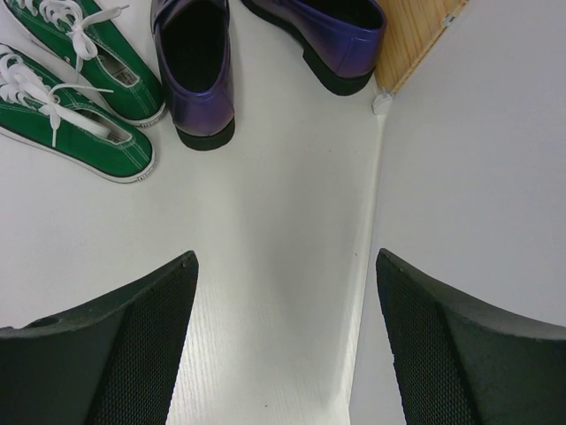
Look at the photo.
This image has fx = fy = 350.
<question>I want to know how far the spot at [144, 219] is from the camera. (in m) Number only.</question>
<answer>0.405</answer>
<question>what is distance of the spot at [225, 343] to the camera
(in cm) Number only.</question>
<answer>39.0</answer>
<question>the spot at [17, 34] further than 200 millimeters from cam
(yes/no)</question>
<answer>yes</answer>
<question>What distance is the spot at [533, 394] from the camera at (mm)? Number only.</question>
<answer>57</answer>
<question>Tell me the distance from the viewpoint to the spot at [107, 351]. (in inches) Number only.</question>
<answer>3.0</answer>
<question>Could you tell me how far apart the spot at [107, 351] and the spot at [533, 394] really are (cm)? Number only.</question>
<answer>8.3</answer>
